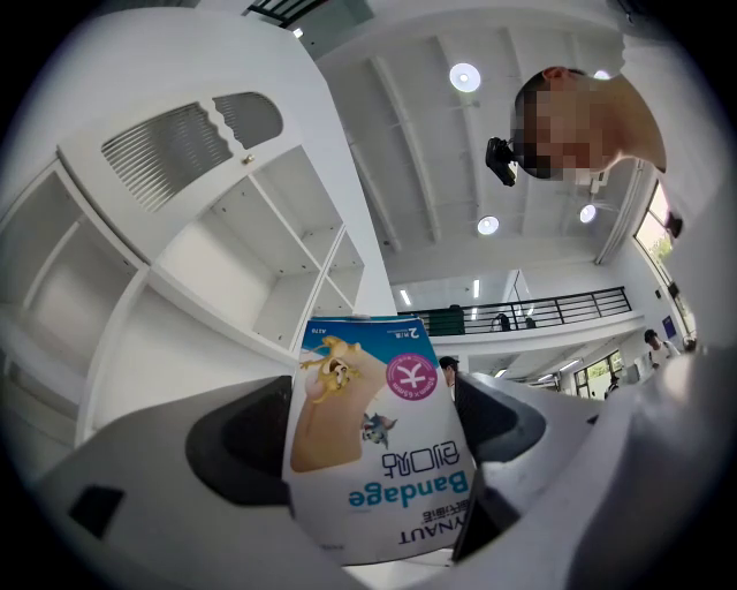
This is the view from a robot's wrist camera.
(1) What's the distance between the point at (488, 348) and the point at (443, 188) (m)? Answer in a sentence.
Solution: The point at (488, 348) and the point at (443, 188) are 4.41 meters apart.
(2) Let me know whether the point at (389, 179) is farther from the camera than 3 meters. Write 1 for yes and 0 for no.
Solution: 1
(3) How far away from the viewer does the point at (488, 348) sit (m)? Answer in a sentence.
Solution: Relative to the camera, the point at (488, 348) sits at a depth of 3.42 meters.
(4) Camera-to-point at (385, 209) range (m)? Answer in a sentence.
Solution: The point at (385, 209) appears at a camera distance of 5.16 meters.
(5) does the point at (372, 259) sit closer to the lens than the point at (443, 188) does
Write 1 for yes and 0 for no.
Solution: 1
